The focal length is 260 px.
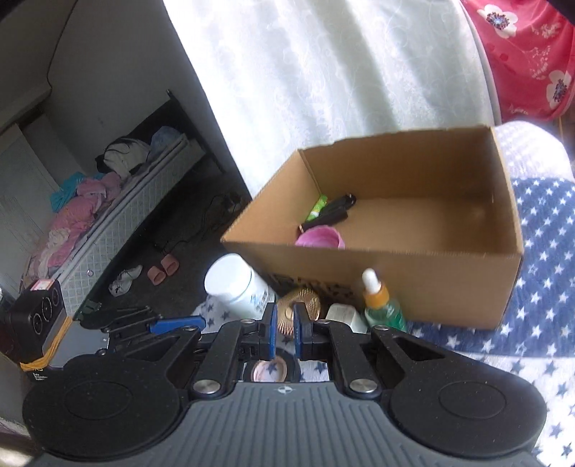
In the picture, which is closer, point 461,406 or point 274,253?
point 461,406

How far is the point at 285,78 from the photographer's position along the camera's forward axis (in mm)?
540

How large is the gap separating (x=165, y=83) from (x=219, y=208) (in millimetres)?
1215

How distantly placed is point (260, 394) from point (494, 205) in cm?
33.9

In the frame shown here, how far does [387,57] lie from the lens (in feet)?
2.35

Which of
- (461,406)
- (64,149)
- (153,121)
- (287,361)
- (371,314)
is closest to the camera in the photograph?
(461,406)

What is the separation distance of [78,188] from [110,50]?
136.2cm

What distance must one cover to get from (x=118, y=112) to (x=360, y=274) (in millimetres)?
2951

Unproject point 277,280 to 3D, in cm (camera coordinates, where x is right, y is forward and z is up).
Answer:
(-0.9, 30.1, -4.0)

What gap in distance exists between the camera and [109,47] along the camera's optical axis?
5.115 ft

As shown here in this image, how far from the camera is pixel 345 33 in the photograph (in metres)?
0.65

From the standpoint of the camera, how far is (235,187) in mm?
1905

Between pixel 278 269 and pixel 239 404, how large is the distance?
228 mm

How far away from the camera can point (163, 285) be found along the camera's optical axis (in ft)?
4.65

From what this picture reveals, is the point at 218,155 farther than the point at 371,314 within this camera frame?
Yes

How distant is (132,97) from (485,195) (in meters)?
2.71

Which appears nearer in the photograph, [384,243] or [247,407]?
[247,407]

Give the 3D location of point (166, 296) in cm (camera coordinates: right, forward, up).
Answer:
(-64.1, 133.4, -27.8)

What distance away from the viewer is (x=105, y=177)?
1.82 m

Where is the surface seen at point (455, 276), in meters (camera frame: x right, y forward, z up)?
(0.118, 0.159, -0.022)

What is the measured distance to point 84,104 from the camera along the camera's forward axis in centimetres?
214.1

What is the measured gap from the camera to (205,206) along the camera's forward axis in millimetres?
1871

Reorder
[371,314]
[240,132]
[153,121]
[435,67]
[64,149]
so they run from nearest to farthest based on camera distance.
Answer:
[371,314] < [240,132] < [435,67] < [153,121] < [64,149]
